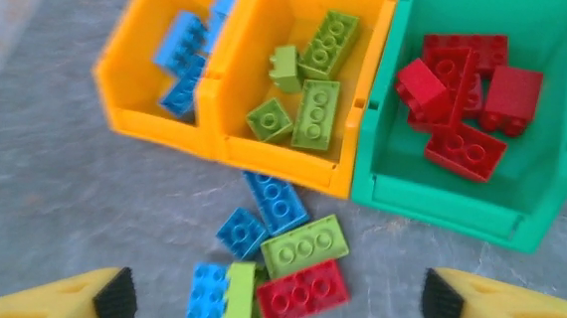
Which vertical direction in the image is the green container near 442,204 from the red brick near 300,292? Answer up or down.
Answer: Up
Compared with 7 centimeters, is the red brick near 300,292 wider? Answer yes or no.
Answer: No
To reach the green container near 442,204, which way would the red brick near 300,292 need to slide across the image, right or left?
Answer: Right
